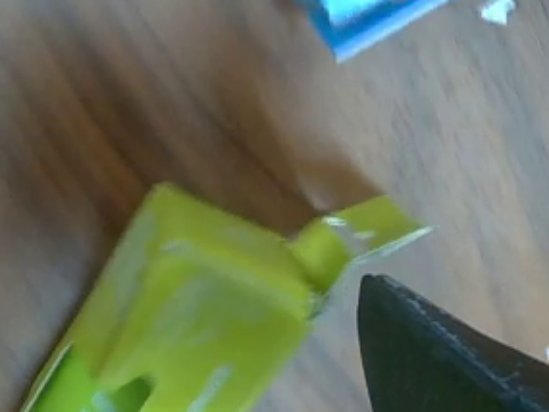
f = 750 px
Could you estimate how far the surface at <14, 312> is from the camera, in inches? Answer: about 7.0 inches
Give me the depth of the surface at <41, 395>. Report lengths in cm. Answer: about 17.1 centimetres
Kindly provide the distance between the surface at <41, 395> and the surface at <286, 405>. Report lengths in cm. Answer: about 6.2 centimetres
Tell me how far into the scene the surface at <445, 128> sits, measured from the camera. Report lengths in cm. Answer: about 17.6 centimetres
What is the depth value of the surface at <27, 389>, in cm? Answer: about 18.6 centimetres
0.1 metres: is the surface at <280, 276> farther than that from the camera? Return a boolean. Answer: true
